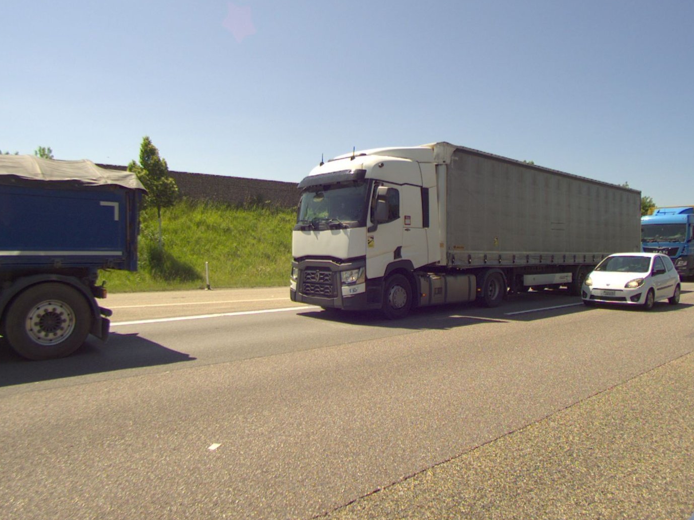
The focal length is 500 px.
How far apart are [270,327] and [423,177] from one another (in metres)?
4.82

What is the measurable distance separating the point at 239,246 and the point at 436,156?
649 inches

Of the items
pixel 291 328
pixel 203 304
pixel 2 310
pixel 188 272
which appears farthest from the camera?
pixel 188 272

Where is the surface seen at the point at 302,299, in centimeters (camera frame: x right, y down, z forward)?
(-103, 87, 1131)

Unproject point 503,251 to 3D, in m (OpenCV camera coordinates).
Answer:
(4.22, -0.22, 13.68)

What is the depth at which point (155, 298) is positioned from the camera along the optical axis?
15.2 metres

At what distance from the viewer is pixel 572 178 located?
16536mm

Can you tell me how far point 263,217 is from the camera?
29538 millimetres

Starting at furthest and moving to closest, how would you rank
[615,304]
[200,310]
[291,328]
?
[615,304]
[200,310]
[291,328]

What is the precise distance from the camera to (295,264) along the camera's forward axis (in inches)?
454

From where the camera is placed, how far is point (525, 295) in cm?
1702

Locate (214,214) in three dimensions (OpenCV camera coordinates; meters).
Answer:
(-7.43, -2.44, 27.49)

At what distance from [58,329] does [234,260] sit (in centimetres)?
1851

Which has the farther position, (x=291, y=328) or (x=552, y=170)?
(x=552, y=170)

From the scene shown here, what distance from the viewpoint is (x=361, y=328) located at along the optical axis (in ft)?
31.1

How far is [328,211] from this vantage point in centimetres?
1076

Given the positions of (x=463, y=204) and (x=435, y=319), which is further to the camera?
(x=463, y=204)

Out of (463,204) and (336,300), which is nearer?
(336,300)

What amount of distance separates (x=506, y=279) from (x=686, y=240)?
17701 millimetres

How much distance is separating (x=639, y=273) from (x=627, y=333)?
4.99m

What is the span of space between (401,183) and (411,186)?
0.40 meters

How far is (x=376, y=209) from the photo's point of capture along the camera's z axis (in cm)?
1025

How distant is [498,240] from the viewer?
13.5 metres
